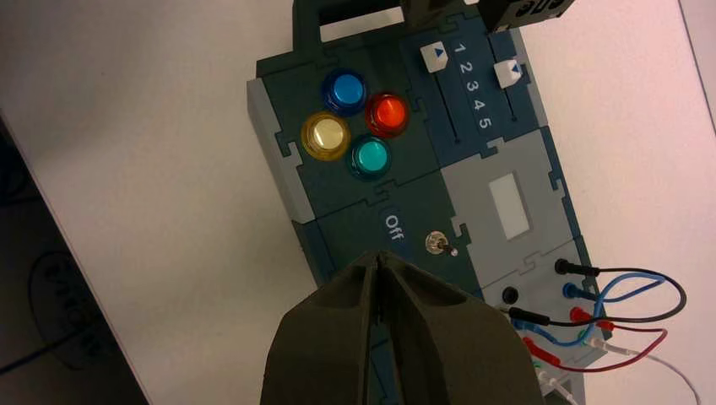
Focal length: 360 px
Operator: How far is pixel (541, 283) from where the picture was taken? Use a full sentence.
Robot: The distance between the lens and pixel (541, 283) is 11.6in.
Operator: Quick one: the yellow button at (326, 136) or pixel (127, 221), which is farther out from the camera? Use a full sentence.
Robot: For pixel (127, 221) versus the yellow button at (326, 136), the deeper object is pixel (127, 221).
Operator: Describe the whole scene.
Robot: A panel made of interlocking dark green, blue and grey pieces lies on a pale surface, seen from above. It carries four coloured round buttons, two sliders, a toggle switch and several plugged-in cables. Dark gripper fingers reach in from the bottom of the view.
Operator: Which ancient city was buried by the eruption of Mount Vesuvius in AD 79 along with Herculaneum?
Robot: Pompeii was buried along with Herculaneum.
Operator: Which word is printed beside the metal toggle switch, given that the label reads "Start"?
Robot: It reads "Off", not "Start".
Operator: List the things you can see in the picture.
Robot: A panel with a handle, four round buttons, two white sliders, a toggle switch, coloured cables with plugs, a pale surface and dark gripper fingers are in view.
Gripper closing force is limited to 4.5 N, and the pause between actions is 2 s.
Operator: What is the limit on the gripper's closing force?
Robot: The gripper's closing force is limited to 4.5 N.
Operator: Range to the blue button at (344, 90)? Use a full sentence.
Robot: The camera sees the blue button at (344, 90) at a depth of 9.4in.
